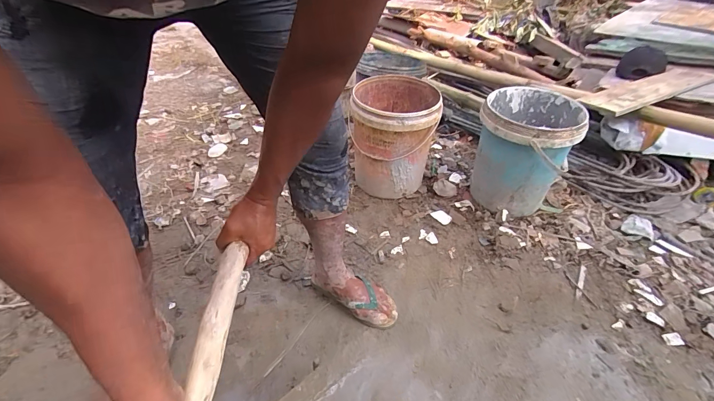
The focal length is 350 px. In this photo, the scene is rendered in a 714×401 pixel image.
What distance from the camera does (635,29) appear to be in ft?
6.082

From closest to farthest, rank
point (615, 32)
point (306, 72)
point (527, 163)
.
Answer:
point (306, 72) → point (527, 163) → point (615, 32)

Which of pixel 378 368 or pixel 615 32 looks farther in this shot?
pixel 615 32

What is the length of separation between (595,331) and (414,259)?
0.492m

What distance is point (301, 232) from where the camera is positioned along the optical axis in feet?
3.788

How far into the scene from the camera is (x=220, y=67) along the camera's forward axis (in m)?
2.343

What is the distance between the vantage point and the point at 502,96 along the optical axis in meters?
1.252

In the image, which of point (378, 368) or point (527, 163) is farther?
point (527, 163)

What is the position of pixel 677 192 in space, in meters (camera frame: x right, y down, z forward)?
(1.168, -0.030, 1.271)

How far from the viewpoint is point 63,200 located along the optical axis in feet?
0.971

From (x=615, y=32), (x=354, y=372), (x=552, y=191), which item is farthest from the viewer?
(x=615, y=32)

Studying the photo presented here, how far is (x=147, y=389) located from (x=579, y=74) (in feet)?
6.917

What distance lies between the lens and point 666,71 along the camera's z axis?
1.478 metres

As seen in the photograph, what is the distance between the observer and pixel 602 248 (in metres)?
1.096

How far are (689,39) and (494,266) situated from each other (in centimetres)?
161.3

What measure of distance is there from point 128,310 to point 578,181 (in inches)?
56.95

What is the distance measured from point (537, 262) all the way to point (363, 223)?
55.9cm

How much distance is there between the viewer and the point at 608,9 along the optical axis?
2.055 metres

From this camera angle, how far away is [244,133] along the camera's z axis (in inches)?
66.81

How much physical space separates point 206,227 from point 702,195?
180.8 cm

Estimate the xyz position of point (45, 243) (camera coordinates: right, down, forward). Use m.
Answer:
(-0.251, 0.035, 0.281)

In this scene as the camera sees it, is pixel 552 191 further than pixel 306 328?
Yes

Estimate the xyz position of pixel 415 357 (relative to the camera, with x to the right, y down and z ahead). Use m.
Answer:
(0.138, 0.367, 0.816)
